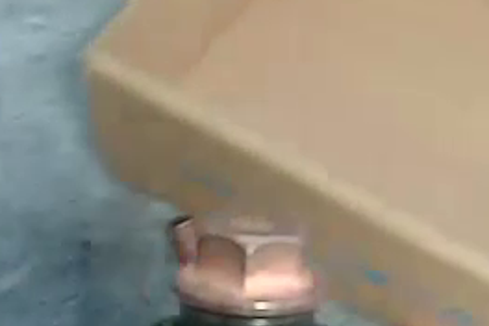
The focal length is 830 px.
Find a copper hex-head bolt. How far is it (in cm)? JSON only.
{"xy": [241, 263], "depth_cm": 11.0}
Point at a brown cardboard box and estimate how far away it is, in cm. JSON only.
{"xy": [443, 47], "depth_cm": 29.2}
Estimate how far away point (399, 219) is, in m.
0.20
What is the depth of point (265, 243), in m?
0.11
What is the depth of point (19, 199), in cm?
25.2
